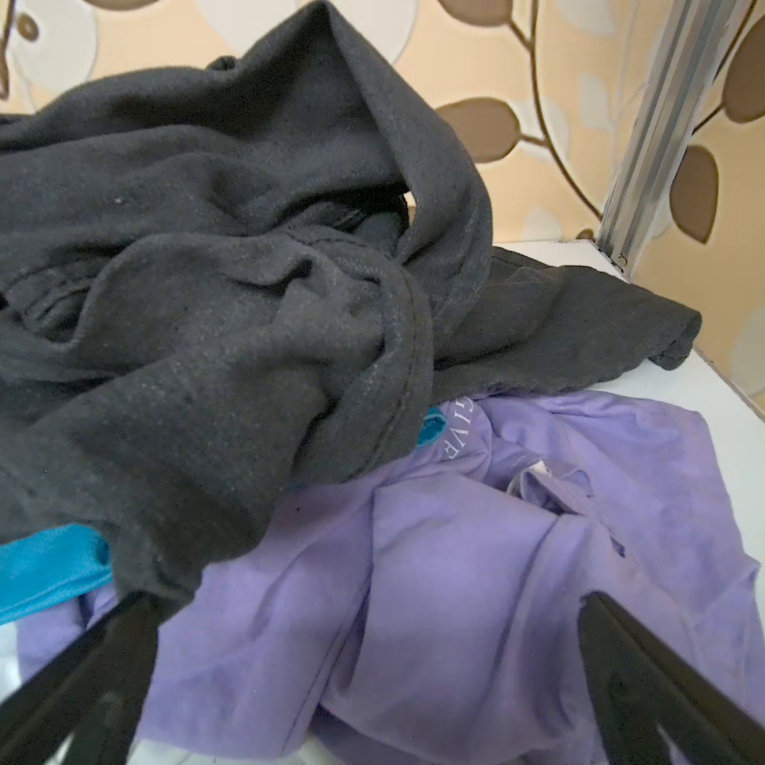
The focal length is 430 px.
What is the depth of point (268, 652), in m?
0.150
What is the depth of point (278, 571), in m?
0.161
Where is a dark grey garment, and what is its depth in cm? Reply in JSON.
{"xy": [189, 320], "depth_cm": 11.7}
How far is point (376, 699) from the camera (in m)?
0.136
